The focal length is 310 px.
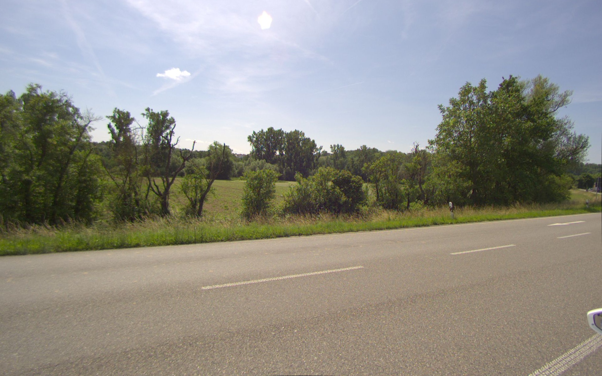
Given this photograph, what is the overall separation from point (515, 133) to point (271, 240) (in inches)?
1138

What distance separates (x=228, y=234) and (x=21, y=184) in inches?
389

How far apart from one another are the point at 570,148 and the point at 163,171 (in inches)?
1925

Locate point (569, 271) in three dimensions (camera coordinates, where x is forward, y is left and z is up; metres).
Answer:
(5.87, -5.07, -1.48)

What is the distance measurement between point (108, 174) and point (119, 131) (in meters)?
2.11

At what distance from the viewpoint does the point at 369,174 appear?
2510 cm

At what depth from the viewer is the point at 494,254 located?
286 inches

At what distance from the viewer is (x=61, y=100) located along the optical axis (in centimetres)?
1377

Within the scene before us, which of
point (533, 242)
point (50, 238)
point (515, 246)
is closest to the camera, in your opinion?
point (50, 238)

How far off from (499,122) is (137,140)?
30.5 m

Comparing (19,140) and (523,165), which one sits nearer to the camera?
(19,140)

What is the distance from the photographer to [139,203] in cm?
1433

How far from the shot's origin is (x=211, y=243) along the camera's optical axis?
26.6ft

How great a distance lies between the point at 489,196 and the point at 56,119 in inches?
1324

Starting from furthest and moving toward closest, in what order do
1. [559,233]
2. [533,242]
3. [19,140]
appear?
[19,140] → [559,233] → [533,242]

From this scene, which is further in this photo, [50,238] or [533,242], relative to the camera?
[533,242]

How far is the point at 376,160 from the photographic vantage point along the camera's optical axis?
926 inches

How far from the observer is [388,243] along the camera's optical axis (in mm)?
8496

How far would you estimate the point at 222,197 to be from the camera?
48968 millimetres

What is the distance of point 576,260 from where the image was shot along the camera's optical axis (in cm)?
698

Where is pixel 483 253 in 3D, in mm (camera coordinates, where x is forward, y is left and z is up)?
(7506, -4385, -1473)

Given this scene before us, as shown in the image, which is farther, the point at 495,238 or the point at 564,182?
the point at 564,182

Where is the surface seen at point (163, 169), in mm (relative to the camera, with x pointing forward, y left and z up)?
(15880, 7174, 999)
